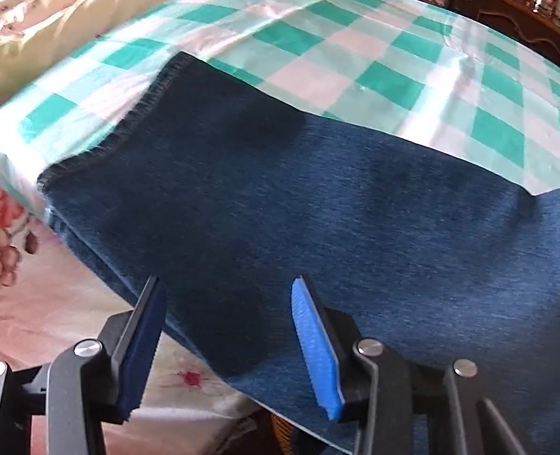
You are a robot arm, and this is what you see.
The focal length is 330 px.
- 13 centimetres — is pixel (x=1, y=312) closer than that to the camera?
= No.
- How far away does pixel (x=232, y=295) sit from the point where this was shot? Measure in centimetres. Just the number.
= 15.6
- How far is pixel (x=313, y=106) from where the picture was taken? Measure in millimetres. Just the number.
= 240
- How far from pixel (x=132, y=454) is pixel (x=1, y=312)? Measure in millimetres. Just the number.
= 198
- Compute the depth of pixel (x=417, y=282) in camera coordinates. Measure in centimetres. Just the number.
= 16.2
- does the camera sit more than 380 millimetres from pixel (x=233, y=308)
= No.
